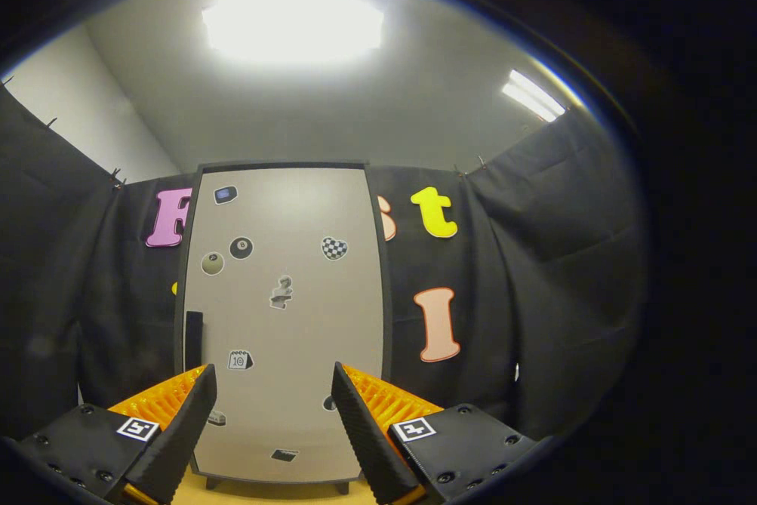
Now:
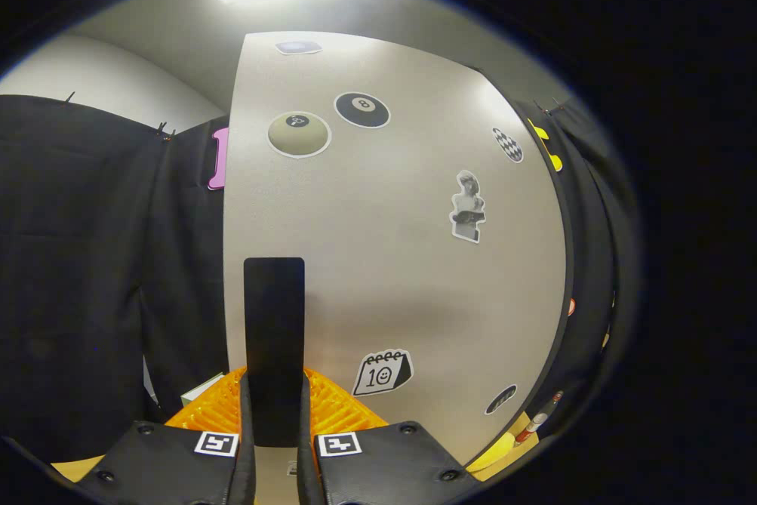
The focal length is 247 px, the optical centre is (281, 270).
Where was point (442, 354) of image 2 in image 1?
[269, 364]
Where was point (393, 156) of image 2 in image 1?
[248, 267]
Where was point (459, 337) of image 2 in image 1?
[278, 356]
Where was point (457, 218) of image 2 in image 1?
[273, 299]
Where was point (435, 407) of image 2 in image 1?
[273, 395]
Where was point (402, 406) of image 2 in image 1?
[251, 391]
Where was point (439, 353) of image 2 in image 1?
[267, 363]
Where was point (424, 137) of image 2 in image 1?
[270, 254]
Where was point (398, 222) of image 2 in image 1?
[243, 300]
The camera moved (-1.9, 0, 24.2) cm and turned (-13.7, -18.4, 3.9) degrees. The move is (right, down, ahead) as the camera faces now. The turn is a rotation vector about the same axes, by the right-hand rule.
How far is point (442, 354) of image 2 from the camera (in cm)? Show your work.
Same point in image 1: (269, 364)
Lens distortion: too large to triangulate
Depth by eye ≈ 16.7 cm
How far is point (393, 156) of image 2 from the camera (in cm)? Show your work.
Same point in image 1: (248, 267)
Lens distortion: too large to triangulate
Depth by eye ≈ 17.0 cm
